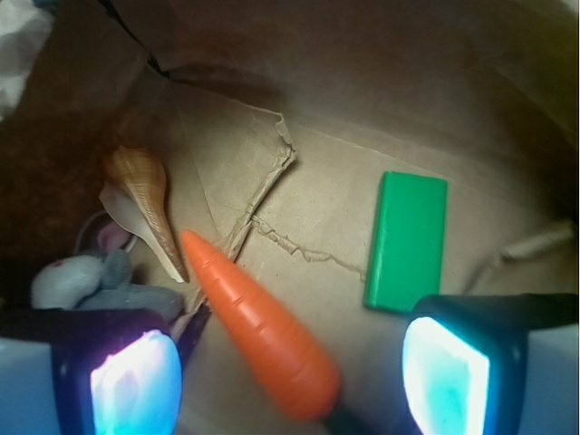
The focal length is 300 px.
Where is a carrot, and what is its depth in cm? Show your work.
Pixel: (293, 367)
Edge pixels: (186, 230), (328, 413)
Size in pixels = √((328 - 186)² + (413 - 230)²) = 232 px
Real size ≈ 10.0 cm
Distance = focal length × real size / size in pixels = 300 × 10.0 / 232 = 12.9 cm
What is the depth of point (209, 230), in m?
0.158
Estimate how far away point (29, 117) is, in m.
0.126
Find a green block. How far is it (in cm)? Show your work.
Pixel: (403, 275)
Edge pixels: (399, 311), (416, 176)
Size in pixels = √((416 - 399)² + (311 - 176)²) = 136 px
Real size ≈ 6.1 cm
Distance = focal length × real size / size in pixels = 300 × 6.1 / 136 = 13.5 cm
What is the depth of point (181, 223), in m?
0.162
